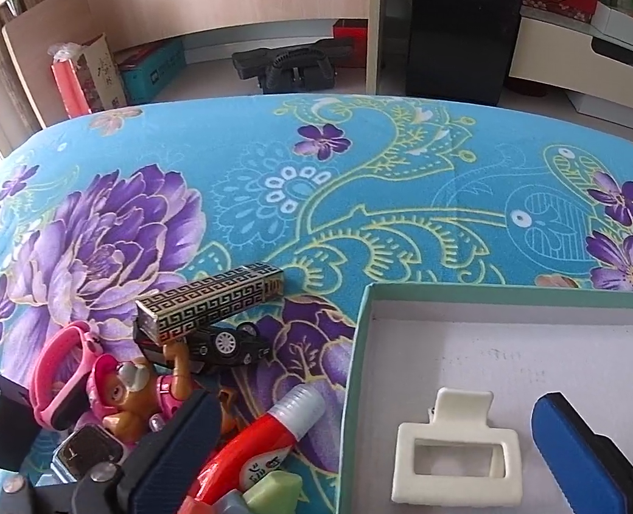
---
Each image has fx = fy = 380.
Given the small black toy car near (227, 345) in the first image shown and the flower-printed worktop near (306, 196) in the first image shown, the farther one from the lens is the flower-printed worktop.
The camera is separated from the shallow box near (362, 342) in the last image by 0.161 metres.
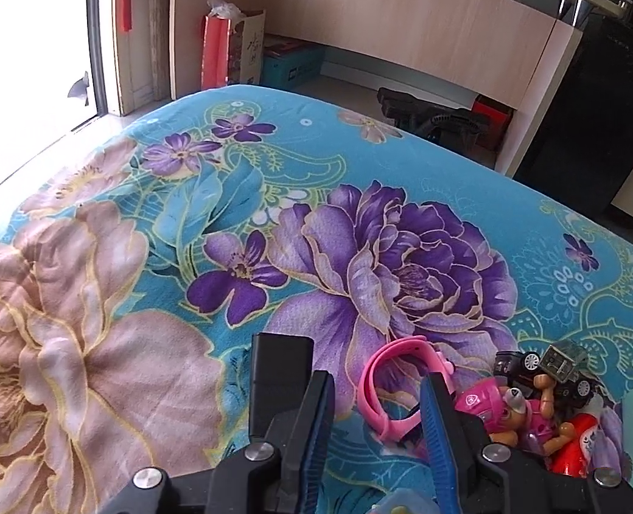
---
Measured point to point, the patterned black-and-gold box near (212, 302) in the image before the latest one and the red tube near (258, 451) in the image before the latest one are 0.070 metres apart.
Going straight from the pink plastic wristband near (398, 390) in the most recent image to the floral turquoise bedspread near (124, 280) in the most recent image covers 0.186 metres.
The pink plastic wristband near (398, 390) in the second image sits 0.201 metres from the camera.
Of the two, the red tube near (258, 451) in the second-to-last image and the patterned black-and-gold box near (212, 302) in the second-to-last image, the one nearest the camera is the red tube.
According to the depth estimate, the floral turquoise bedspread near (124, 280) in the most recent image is 0.224 metres from the camera.
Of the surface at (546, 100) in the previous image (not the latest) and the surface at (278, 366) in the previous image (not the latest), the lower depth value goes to the surface at (278, 366) in the previous image (not the latest).
